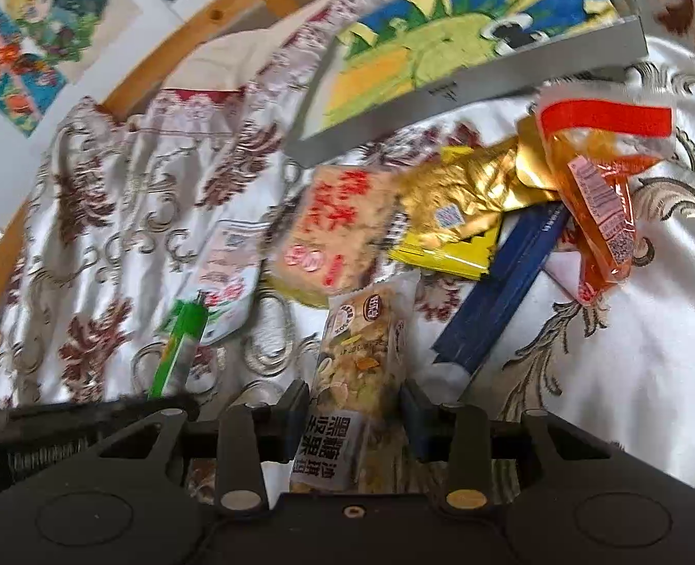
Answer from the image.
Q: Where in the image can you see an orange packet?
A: (602, 188)
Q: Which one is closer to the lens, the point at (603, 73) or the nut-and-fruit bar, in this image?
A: The nut-and-fruit bar
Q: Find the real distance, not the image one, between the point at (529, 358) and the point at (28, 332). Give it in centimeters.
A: 50.0 cm
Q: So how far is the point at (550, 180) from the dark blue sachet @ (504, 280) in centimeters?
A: 5.9 cm
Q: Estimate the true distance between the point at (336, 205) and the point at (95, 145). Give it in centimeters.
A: 58.5 cm
